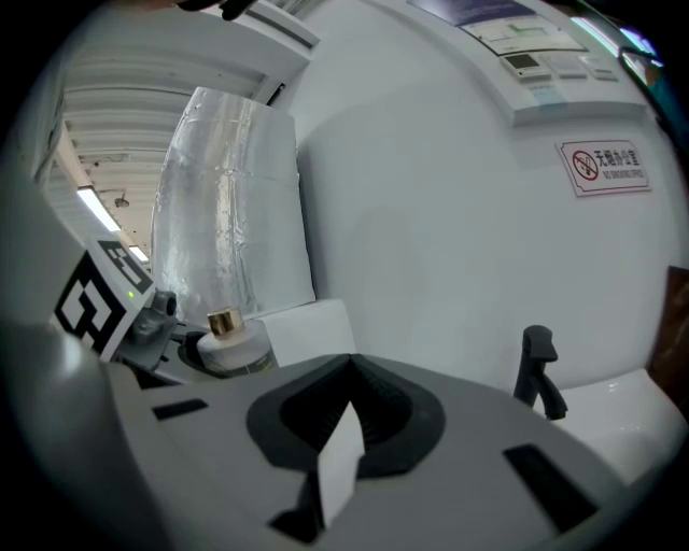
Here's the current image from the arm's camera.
Depth estimate for the spot at pixel [216, 177], please. Give it in cm.
~27.3 cm
In this picture, how far from the camera is the spot at pixel [392, 343]? Give it in cm.
~37.5 cm
i need the depth for the spot at pixel [481, 163]
Give it in cm.
~22.2 cm
Say the depth of the spot at pixel [227, 298]. Give it in cm.
~28.0 cm
Estimate how far the spot at pixel [216, 177] lies from the spot at pixel [196, 241] in the physical scene. Give it in cm.
~15.8 cm
From the camera, how far is the spot at pixel [433, 132]? Give it in cm.
~26.7 cm
